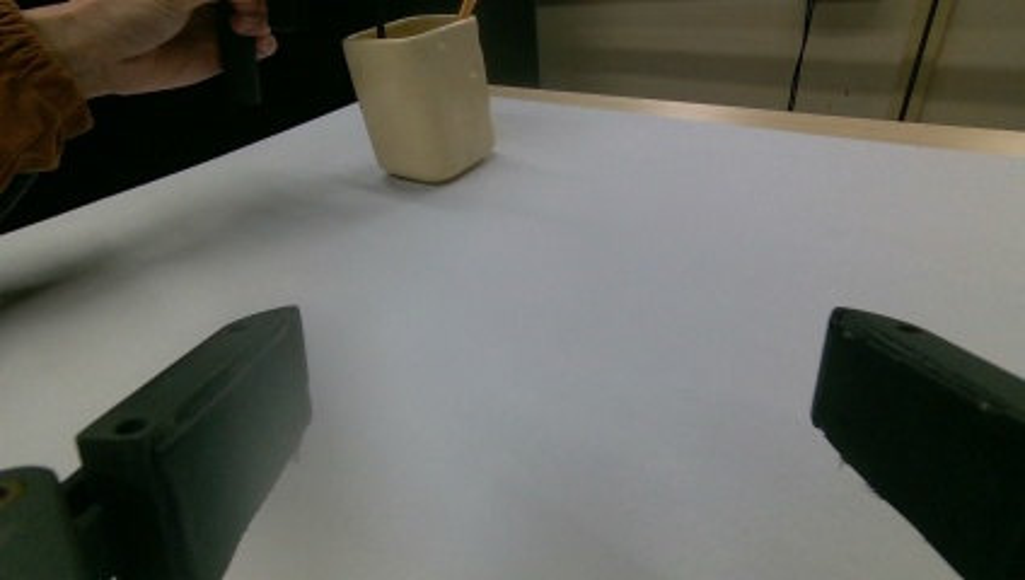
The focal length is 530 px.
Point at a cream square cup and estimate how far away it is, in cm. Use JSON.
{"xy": [417, 73], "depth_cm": 36.3}
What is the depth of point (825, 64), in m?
1.25
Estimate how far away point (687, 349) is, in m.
0.23
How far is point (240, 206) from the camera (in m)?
0.45
